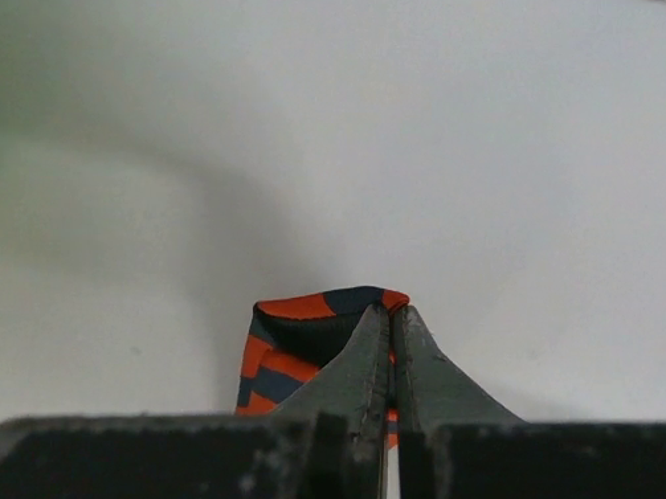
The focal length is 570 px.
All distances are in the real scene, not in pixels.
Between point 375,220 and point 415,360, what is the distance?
0.116 metres

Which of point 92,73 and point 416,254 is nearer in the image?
point 416,254

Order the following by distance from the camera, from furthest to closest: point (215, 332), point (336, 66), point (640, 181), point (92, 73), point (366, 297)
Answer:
point (215, 332)
point (92, 73)
point (336, 66)
point (640, 181)
point (366, 297)

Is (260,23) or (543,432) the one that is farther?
(260,23)

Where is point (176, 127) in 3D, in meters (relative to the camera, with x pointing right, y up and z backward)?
(-0.060, 0.047, -0.230)

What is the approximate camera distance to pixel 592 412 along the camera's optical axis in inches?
8.28

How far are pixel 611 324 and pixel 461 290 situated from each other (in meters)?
0.055

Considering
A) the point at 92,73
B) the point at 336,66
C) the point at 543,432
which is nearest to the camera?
the point at 543,432

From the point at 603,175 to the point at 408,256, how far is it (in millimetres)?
75

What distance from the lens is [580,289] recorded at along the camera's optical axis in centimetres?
19.6

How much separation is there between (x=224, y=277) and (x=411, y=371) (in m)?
0.160

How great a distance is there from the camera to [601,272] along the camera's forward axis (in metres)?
0.191

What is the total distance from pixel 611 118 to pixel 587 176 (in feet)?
0.066

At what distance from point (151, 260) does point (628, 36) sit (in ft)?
0.669

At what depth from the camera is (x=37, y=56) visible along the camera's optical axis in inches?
9.46

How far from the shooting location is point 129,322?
0.274 metres

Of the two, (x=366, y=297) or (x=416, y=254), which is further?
(x=416, y=254)

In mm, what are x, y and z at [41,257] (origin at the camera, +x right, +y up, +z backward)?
(-134, -4, -278)

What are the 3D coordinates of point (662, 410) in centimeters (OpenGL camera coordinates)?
(12.4, -6.1, -20.0)

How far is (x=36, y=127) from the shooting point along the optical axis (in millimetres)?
253

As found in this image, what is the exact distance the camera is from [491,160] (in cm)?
19.2

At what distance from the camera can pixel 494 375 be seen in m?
0.219

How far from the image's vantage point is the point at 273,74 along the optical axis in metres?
0.209
